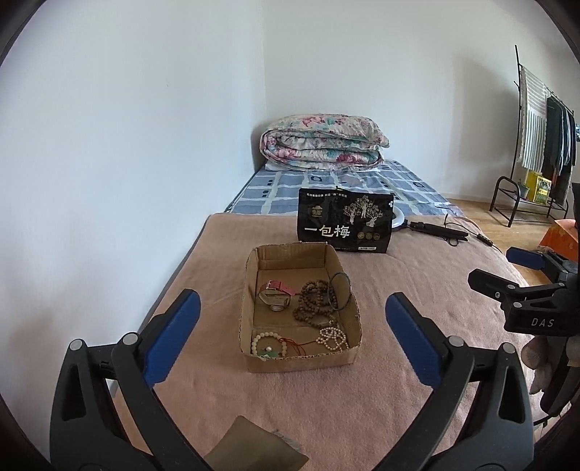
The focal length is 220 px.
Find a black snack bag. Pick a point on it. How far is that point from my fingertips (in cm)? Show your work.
Where the fingertips would meet: at (290, 286), depth ≈ 13.1 cm
Black snack bag: at (353, 221), depth ≈ 53.2 cm
Forward = object depth - fingertip depth = 53.2 - 13.1 = 40.1 cm
Right of the fingertips ≈ 15.4 cm
Down from the fingertips ≈ -5.2 cm
Distance = √(forward² + right² + down²) = √(40.1² + 15.4² + (-5.2)²) = 43.3 cm
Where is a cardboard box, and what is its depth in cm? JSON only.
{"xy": [299, 263], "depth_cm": 49.2}
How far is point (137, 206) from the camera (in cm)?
35.8
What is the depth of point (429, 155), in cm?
158.6
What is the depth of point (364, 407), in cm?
22.4
